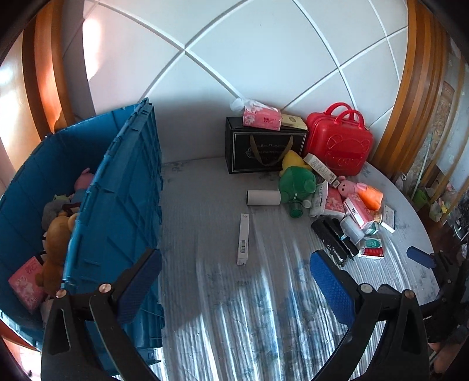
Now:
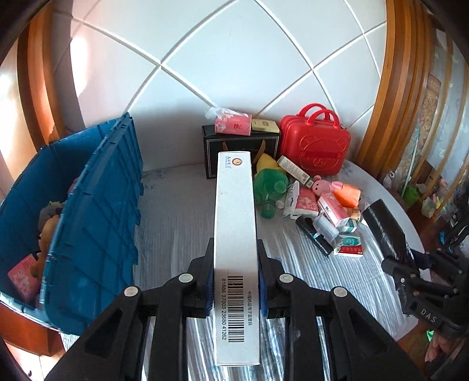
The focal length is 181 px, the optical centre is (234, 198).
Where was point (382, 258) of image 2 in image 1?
[399, 261]
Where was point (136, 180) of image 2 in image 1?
[157, 173]
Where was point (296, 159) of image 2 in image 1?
[322, 158]
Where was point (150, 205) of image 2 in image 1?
[169, 200]
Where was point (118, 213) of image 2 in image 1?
[143, 213]
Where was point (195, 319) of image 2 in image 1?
[225, 328]
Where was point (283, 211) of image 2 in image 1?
[310, 210]
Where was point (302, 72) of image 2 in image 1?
[329, 70]
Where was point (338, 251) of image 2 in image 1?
[363, 253]
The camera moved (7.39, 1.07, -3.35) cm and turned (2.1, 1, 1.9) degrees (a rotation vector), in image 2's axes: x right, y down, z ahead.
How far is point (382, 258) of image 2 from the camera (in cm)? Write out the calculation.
Same point in image 1: (399, 261)
Lens distortion: too large to triangulate
Estimated depth: about 43.6 cm
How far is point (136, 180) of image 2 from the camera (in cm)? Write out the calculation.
Same point in image 1: (157, 173)
Lens distortion: too large to triangulate
Estimated depth: about 46.8 cm
